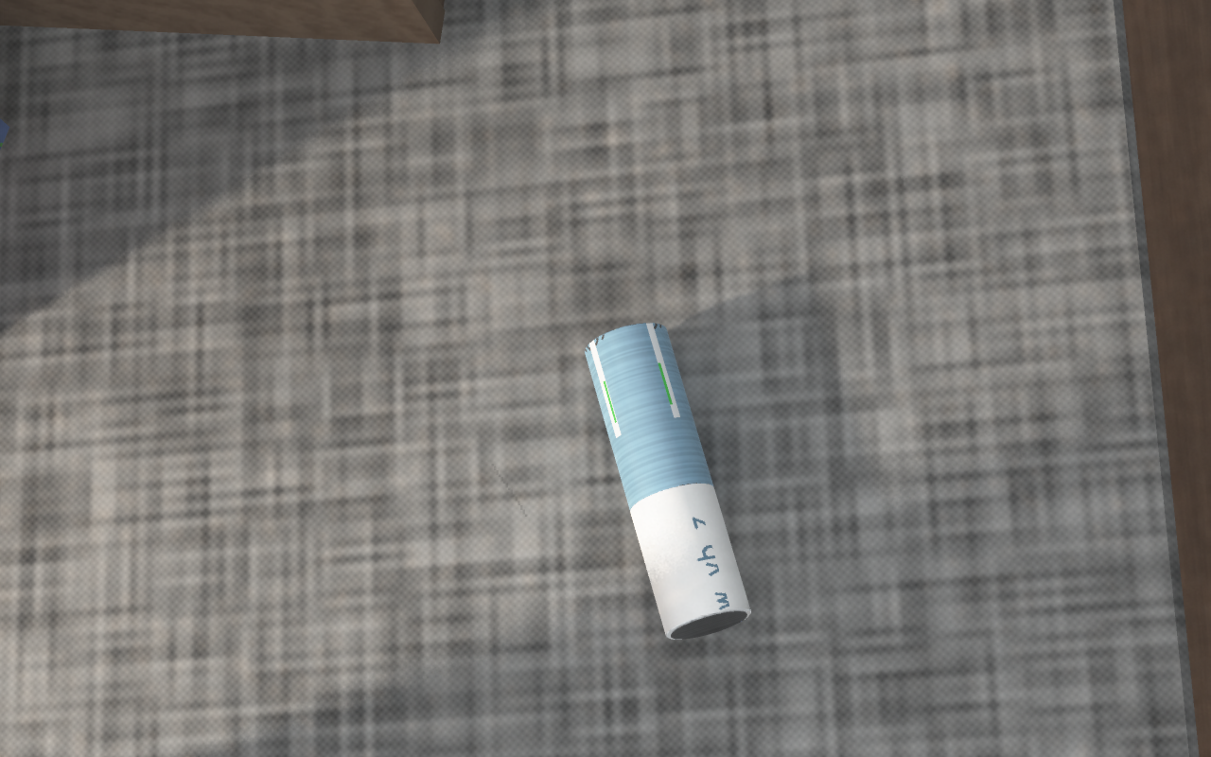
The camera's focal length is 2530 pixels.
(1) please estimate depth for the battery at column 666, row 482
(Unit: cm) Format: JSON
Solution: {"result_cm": 52.2}
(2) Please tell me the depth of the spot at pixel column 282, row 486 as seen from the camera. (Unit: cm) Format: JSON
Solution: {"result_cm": 55.8}
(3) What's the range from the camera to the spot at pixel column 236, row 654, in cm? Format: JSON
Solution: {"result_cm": 54.9}
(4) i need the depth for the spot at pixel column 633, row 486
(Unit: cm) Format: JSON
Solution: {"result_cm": 52.5}
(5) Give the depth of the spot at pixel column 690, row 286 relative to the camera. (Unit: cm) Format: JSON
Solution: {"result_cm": 55.2}
